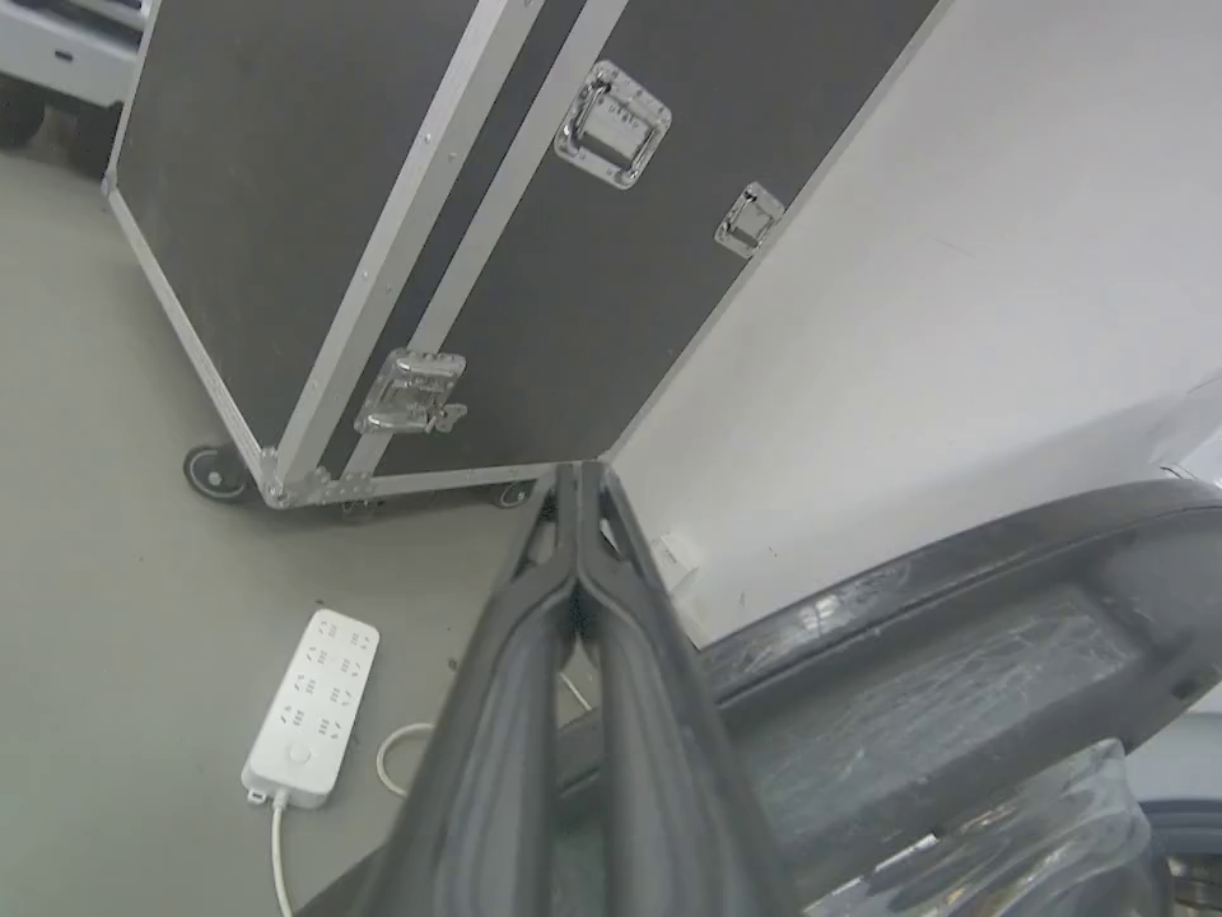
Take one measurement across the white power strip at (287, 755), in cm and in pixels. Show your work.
Physical span ~ 10.0 cm
Endpoints: (253, 744), (339, 773)
Span in the image = sqrt((339 - 253)**2 + (773 - 744)**2) = 91 px
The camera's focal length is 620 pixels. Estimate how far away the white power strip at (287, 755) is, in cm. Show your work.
Depth = focal length * physical span / span in the image = 620 * 10.0 / 91 = 68.1 cm
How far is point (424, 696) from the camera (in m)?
0.87
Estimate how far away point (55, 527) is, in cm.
79.5
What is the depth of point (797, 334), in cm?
104.8
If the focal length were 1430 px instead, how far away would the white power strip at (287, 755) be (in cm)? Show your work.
Depth = focal length * physical span / span in the image = 1430 * 10.0 / 91 = 157.1 cm
